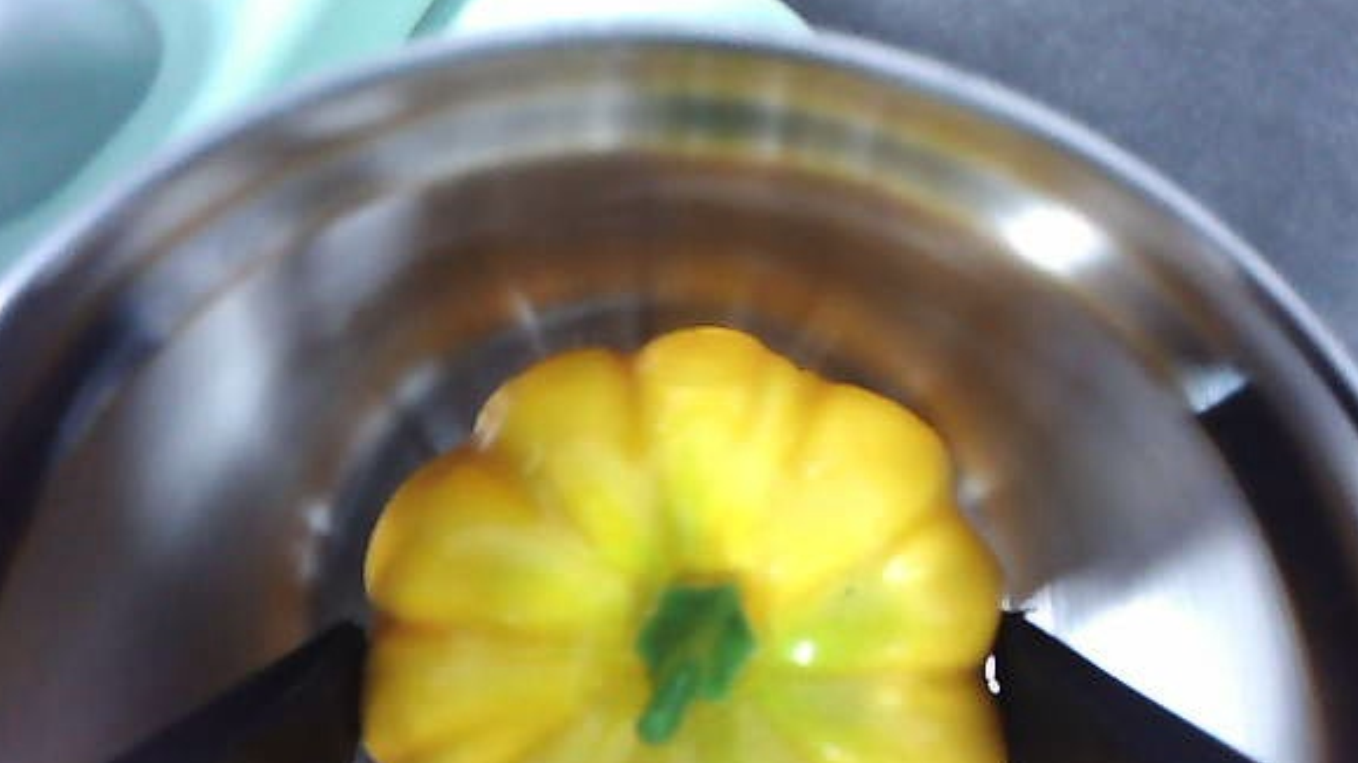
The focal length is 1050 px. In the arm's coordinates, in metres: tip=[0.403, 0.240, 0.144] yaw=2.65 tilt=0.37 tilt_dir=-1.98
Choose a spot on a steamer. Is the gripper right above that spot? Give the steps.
Steamer: pixel (682, 78)
Spot straight below the gripper: (684, 655)
Error right in the image ≈ -0.001 m
Error up in the image ≈ 0.059 m
Image right, in the arm's axes = (cos(yaw), sin(yaw)) = (cos(2.65), sin(2.65)) = (-0.882, 0.472)
Image up, in the arm's axes = (-sin(yaw), cos(yaw)) = (-0.472, -0.882)
Move = error right × image right + error up × image up = -0.001 × (-0.882, 0.472) + 0.059 × (-0.472, -0.882) = (-0.027, -0.053) m
Target = tip + move = (0.403, 0.240) + (-0.027, -0.053) = (0.376, 0.187) m
Length of the move = √((-0.027)² + (-0.053)²) = 0.059 m
Lined up (within 0.02 m)? 0.059 ≥ 0.02, so no
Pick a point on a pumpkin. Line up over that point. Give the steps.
Pumpkin: pixel (682, 523)
Spot straight below the gripper: (684, 655)
Error right in the image ≈ 0.000 m
Error up in the image ≈ 0.018 m
Image right, in the arm's axes = (cos(yaw), sin(yaw)) = (cos(2.65), sin(2.65)) = (-0.882, 0.472)
Image up, in the arm's axes = (-sin(yaw), cos(yaw)) = (-0.472, -0.882)
Move = error right × image right + error up × image up = 0.000 × (-0.882, 0.472) + 0.018 × (-0.472, -0.882) = (-0.008, -0.016) m
Target = tip + move = (0.403, 0.240) + (-0.008, -0.016) = (0.395, 0.224) m
Length of the move = √((-0.008)² + (-0.016)²) = 0.018 m
Lined up before moving (within 0.02 m)? 0.018 < 0.02, so yes
